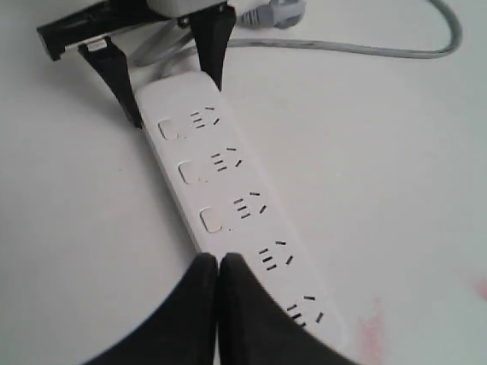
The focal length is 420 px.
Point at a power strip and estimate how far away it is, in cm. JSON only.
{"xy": [225, 198], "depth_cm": 31.8}
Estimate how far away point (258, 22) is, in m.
0.42
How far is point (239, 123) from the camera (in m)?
0.38
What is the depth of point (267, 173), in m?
0.36
